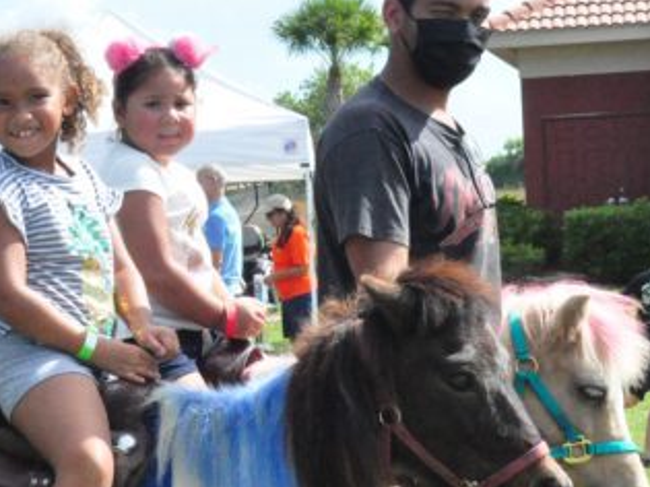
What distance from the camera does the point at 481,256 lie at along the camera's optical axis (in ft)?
15.0

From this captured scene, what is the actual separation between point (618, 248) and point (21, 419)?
25.7 meters

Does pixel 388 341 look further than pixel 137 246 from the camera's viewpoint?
No

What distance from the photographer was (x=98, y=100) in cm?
462

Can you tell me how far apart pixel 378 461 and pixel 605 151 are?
2966cm

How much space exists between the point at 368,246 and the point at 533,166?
96.2ft

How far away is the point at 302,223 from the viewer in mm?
19312

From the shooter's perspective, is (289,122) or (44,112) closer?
(44,112)

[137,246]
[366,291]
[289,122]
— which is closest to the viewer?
[366,291]

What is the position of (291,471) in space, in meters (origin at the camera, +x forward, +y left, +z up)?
(4.04, 0.07, -0.52)

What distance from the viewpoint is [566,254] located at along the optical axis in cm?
2984

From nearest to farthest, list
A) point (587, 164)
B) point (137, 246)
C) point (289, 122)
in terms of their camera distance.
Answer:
point (137, 246) < point (289, 122) < point (587, 164)

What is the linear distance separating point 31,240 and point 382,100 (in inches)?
37.3

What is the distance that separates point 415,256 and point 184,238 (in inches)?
33.3

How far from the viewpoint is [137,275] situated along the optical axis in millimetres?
4601

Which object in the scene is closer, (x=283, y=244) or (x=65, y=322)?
(x=65, y=322)

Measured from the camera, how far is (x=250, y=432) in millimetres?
4141

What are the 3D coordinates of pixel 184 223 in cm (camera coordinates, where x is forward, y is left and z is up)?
(511, 41, 6)

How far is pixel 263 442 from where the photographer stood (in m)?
4.11

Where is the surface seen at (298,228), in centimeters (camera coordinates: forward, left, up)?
(1910, 29, 17)

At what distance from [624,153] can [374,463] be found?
29745 mm

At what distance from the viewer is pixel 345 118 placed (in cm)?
441

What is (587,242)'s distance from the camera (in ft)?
97.2
